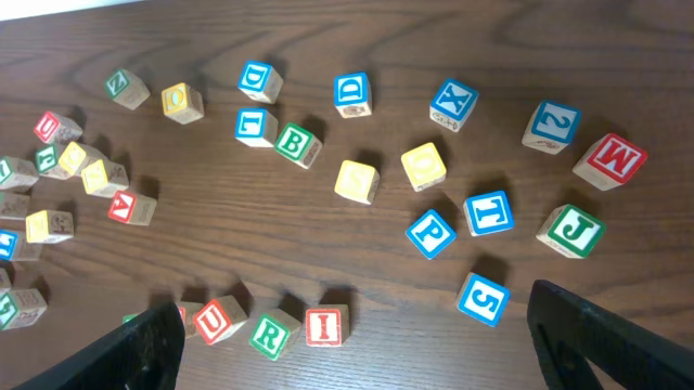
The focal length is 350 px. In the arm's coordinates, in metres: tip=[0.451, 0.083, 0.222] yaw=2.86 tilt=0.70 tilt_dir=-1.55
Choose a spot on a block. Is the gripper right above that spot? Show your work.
Block: at (613, 158)
Going straight down, the gripper lands at: (406, 290)
Gap right in the image ~ 0.159 m
Gap up in the image ~ 0.099 m
Image right, in the arm's axes = (cos(yaw), sin(yaw)) = (cos(2.86), sin(2.86)) = (-0.961, 0.278)
Image up, in the arm's axes = (-sin(yaw), cos(yaw)) = (-0.278, -0.961)
Move = gap right * image right + gap up * image up = 0.159 * (-0.961, 0.278) + 0.099 * (-0.278, -0.961) = (-0.180, -0.051) m
New position = tip + move = (0.451, 0.083) + (-0.180, -0.051) = (0.271, 0.032) m
Distance to move = sqrt((-0.180)**2 + (-0.051)**2) = 0.187 m
Lined up (within 0.02 m)? 0.187 >= 0.02, so no
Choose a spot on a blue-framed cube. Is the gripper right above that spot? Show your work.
Blue-framed cube: at (429, 233)
Going straight down, the gripper lands at: (406, 290)
Gap right in the image ~ 0.022 m
Gap up in the image ~ 0.046 m
Image right, in the arm's axes = (cos(yaw), sin(yaw)) = (cos(2.86), sin(2.86)) = (-0.961, 0.278)
Image up, in the arm's axes = (-sin(yaw), cos(yaw)) = (-0.278, -0.961)
Move = gap right * image right + gap up * image up = 0.022 * (-0.961, 0.278) + 0.046 * (-0.278, -0.961) = (-0.034, -0.038) m
New position = tip + move = (0.451, 0.083) + (-0.034, -0.038) = (0.417, 0.045) m
Distance to move = sqrt((-0.034)**2 + (-0.038)**2) = 0.051 m
Lined up (within 0.02 m)? 0.051 >= 0.02, so no
